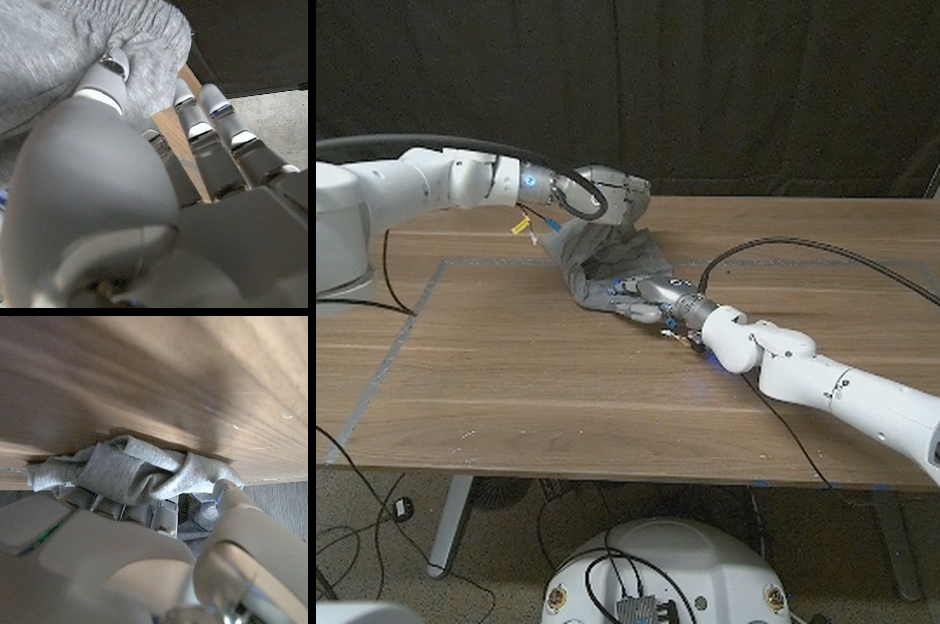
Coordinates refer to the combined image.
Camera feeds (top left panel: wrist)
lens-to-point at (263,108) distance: 0.934 m.
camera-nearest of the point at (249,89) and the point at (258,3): The point at (258,3).
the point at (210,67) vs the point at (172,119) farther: The point at (210,67).
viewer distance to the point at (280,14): 0.473 m.
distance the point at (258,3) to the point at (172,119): 0.259 m.
